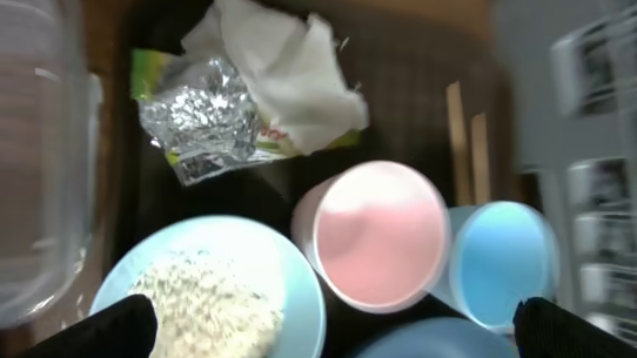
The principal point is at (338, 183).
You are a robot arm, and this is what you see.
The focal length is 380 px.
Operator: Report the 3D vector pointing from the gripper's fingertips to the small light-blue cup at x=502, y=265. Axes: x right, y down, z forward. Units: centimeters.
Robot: (11.1, 2.3, 16.2)
